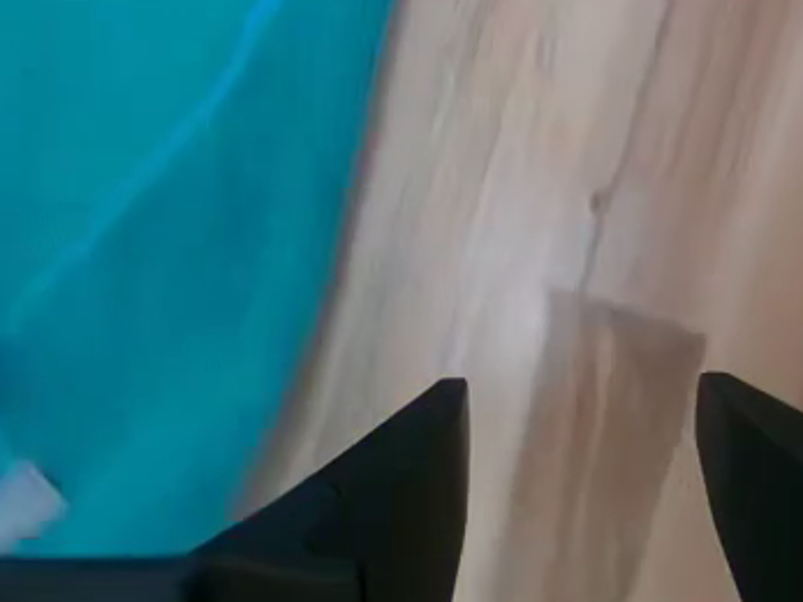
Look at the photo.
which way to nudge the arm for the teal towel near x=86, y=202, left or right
Left!
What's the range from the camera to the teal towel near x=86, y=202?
Approximately 212 millimeters.
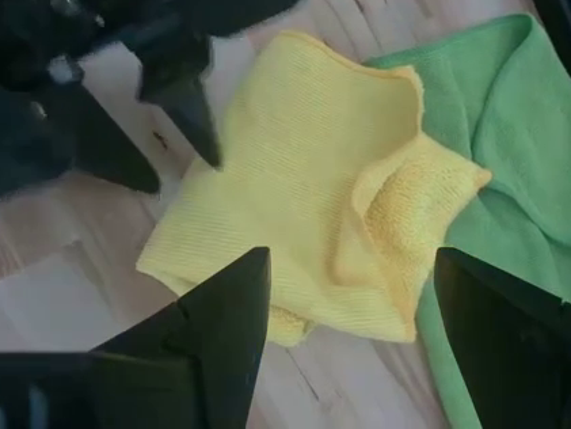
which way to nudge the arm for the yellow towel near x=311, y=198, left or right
Left!
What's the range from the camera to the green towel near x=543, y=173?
Approximately 316 millimeters.
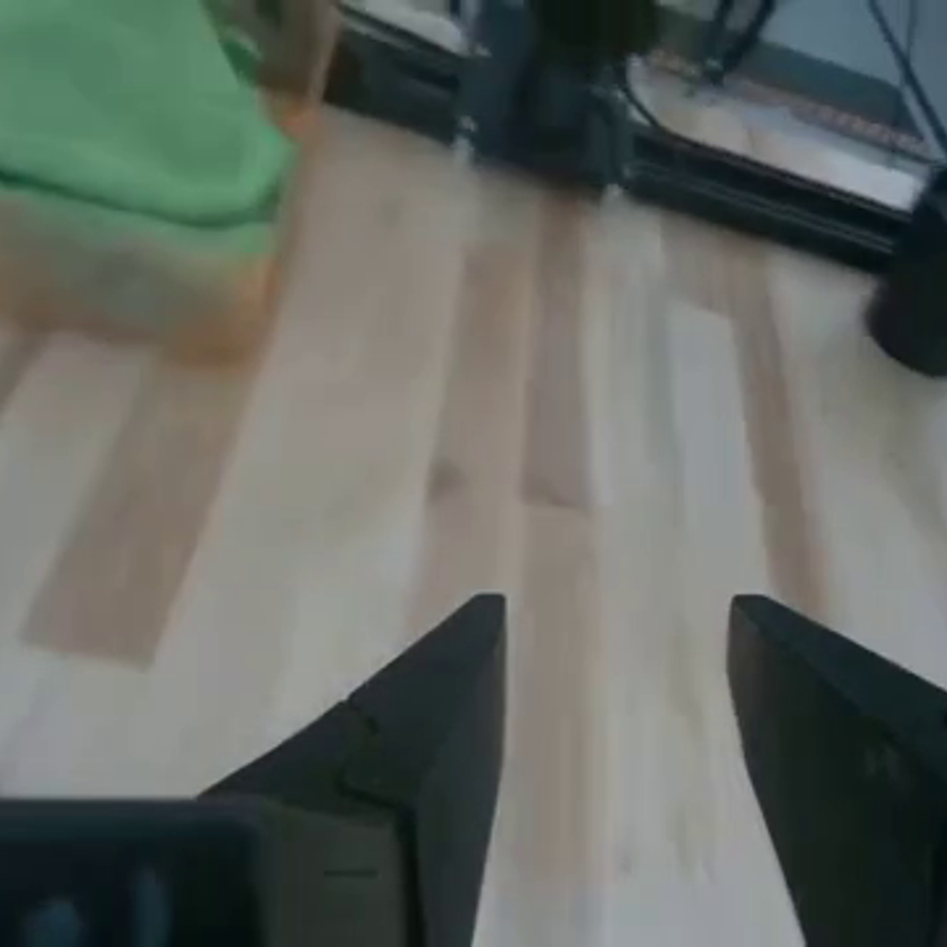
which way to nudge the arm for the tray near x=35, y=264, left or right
Left!
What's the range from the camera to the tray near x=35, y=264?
Approximately 354 millimeters.
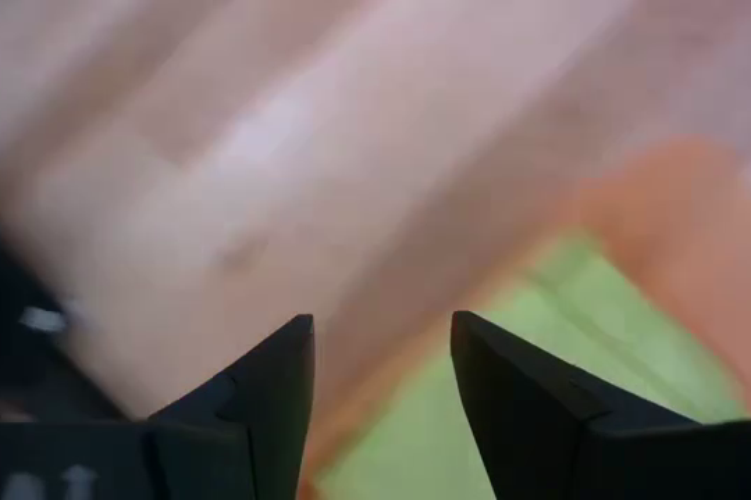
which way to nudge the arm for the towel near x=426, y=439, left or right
Right!
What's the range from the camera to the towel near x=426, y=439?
Approximately 230 millimeters.
